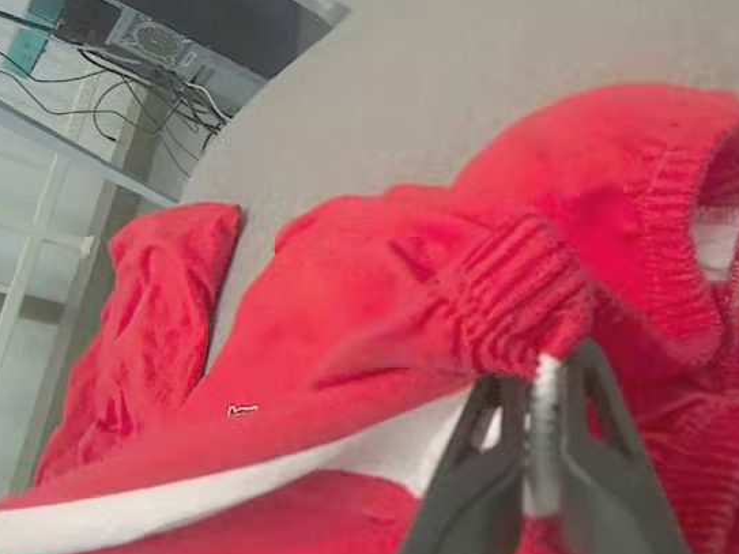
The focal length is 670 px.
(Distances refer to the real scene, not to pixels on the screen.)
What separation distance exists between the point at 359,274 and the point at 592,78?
116 mm

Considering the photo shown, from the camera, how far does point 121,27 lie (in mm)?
1306

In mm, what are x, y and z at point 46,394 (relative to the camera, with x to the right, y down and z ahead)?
(-757, 285, 1823)

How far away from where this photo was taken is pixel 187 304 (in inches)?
17.44

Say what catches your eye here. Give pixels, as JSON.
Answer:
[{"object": "garment", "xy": [543, 388]}]

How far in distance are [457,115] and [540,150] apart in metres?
0.138

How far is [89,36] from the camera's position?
4.298 ft

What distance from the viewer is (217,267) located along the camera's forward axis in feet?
1.476

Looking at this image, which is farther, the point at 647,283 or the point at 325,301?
the point at 325,301

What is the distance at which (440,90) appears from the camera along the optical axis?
1.044 ft

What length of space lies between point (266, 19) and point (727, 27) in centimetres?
141.5

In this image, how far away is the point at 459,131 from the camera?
29.0cm

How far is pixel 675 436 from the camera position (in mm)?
125

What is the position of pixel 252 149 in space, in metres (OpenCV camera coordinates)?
(-0.085, -0.097, 0.551)

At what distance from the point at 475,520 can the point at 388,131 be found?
30.0 centimetres

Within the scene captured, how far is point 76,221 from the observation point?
1934mm

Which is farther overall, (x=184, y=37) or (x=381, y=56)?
(x=184, y=37)

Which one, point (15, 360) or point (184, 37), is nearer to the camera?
point (184, 37)
